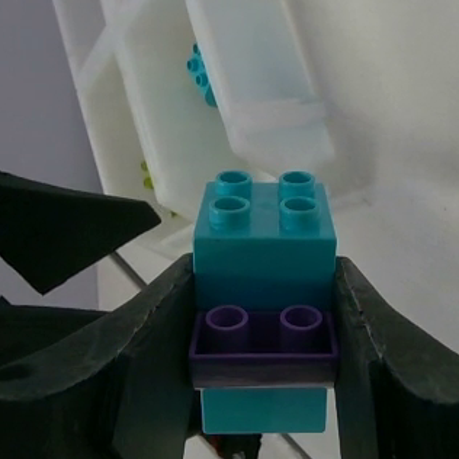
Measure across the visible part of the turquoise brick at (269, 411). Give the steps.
Physical span ≈ 3.0 cm
Edge pixels: (202, 411), (326, 411)
Span in pixels = 326 - 202 = 124 px
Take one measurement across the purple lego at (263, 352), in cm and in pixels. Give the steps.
Physical span ≈ 1.6 cm
Edge pixels: (263, 311), (263, 385)
Span in pixels = 385 - 311 = 74 px
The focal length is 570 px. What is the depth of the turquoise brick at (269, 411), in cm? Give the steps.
Distance from the camera = focal length · physical span / span in pixels = 570 · 3.0 / 124 = 13.8 cm
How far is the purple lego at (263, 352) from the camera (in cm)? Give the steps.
Distance from the camera = focal length · physical span / span in pixels = 570 · 1.6 / 74 = 12.3 cm
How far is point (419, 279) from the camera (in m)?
0.342
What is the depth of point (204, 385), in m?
0.120
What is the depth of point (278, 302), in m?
0.129
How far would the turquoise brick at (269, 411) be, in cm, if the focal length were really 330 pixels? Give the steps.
Distance from the camera = focal length · physical span / span in pixels = 330 · 3.0 / 124 = 8.0 cm
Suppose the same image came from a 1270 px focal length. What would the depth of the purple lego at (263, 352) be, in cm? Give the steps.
Distance from the camera = focal length · physical span / span in pixels = 1270 · 1.6 / 74 = 27.5 cm
